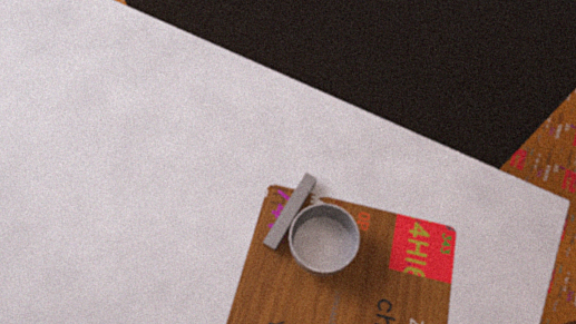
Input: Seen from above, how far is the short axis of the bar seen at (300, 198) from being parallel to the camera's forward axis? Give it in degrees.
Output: 60
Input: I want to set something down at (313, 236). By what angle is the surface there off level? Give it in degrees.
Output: 0
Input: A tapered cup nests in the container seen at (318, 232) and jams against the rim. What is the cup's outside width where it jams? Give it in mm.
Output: 79
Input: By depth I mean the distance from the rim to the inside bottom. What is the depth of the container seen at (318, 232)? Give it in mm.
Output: 37
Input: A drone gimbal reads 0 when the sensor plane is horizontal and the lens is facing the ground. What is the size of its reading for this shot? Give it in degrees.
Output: 25
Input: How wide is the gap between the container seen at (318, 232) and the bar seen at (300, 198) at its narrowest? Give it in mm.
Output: 7
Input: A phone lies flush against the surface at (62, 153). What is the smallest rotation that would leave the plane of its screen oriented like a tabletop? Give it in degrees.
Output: 0
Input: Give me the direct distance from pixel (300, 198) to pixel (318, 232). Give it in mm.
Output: 47
